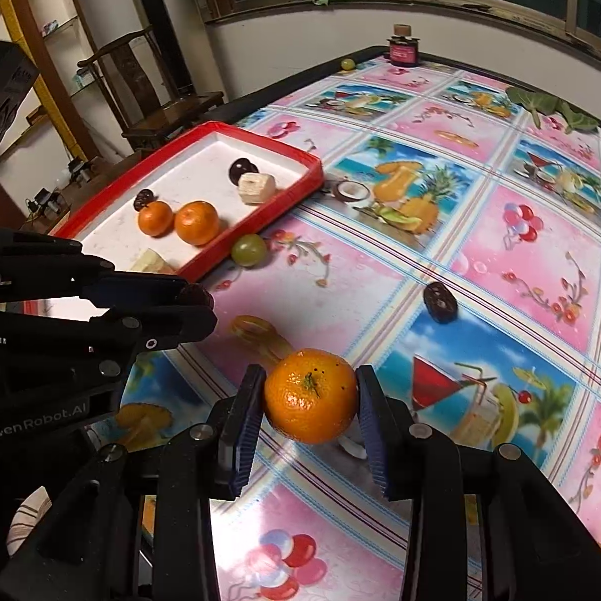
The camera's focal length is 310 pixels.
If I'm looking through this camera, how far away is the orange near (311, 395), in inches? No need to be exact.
4
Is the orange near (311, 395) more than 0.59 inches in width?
yep
